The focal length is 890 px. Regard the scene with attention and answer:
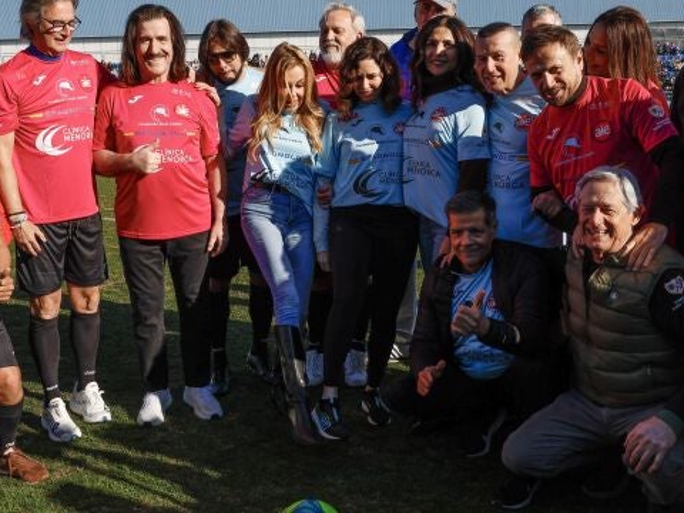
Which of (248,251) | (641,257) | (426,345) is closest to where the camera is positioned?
(641,257)

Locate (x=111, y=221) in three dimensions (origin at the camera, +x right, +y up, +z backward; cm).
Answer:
(-315, 48, -1206)

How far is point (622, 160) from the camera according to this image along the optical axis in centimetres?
401

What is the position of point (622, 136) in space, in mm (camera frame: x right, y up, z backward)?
(1235, 532, -3974)

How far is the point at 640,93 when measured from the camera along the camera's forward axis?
156 inches

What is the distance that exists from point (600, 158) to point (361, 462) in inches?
72.2

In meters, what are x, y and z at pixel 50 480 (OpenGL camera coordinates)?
(-1.39, -1.07, -4.19)

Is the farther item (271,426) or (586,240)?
(271,426)

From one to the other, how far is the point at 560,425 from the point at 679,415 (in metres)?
0.64

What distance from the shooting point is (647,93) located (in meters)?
3.98

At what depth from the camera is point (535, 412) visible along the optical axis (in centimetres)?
416

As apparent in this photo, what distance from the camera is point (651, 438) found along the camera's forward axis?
334 centimetres

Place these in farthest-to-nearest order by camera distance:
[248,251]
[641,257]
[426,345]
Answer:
[248,251] → [426,345] → [641,257]

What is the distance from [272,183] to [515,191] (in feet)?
4.19

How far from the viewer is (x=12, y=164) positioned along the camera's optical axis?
4448 millimetres

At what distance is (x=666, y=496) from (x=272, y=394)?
2278 mm

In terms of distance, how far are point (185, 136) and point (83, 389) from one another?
1.56 metres

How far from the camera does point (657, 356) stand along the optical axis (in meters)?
3.66

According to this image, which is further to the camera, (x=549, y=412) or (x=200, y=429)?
(x=200, y=429)

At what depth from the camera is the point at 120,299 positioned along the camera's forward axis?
25.3 ft

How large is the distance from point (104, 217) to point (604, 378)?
9706mm

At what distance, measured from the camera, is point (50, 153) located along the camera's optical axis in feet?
14.9
